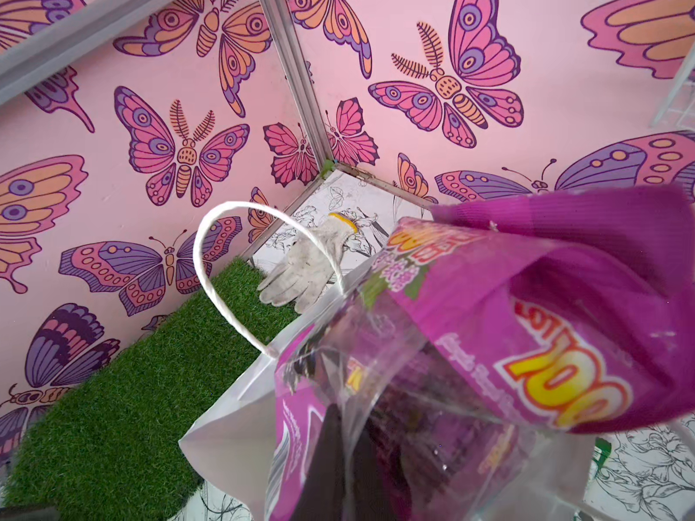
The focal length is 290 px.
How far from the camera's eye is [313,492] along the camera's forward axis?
0.063 metres

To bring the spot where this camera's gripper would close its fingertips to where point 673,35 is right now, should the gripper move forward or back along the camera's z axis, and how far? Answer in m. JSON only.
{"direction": "forward", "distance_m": 0.158}

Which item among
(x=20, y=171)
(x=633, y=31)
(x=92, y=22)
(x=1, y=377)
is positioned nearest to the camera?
(x=633, y=31)

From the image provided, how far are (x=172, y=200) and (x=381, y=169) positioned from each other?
0.412m

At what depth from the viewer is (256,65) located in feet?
1.703

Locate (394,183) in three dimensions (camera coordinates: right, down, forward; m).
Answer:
(0.101, -0.159, 0.641)

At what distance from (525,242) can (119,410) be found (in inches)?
24.77

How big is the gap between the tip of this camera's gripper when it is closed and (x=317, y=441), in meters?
0.017

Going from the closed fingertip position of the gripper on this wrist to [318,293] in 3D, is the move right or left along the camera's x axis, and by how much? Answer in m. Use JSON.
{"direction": "left", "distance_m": 0.049}

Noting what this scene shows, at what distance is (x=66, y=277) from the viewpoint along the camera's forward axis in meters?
0.436

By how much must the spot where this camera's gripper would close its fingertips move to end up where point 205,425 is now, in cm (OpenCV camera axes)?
(-7.9, 4.2, 7.5)

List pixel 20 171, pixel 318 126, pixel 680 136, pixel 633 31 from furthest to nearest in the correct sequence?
pixel 318 126 → pixel 20 171 → pixel 680 136 → pixel 633 31

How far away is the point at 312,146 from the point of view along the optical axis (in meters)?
0.693

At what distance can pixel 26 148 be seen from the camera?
1.146 feet

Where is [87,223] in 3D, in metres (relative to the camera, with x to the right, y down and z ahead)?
(-0.388, -0.052, 0.428)

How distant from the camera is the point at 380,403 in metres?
0.083

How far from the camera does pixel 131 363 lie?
513 mm

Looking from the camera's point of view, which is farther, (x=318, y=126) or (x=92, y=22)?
(x=318, y=126)

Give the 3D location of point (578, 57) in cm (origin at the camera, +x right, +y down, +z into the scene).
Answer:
(23.6, -19.5, 30.2)

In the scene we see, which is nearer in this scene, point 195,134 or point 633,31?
point 633,31

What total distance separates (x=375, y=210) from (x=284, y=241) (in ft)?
0.648

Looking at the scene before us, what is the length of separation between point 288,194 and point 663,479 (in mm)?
714

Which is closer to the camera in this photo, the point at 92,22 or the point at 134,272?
the point at 92,22

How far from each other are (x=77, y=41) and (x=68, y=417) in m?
0.524

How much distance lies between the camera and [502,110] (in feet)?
1.270

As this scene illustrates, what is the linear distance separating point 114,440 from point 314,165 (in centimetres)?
62.9

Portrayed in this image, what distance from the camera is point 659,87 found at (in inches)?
11.04
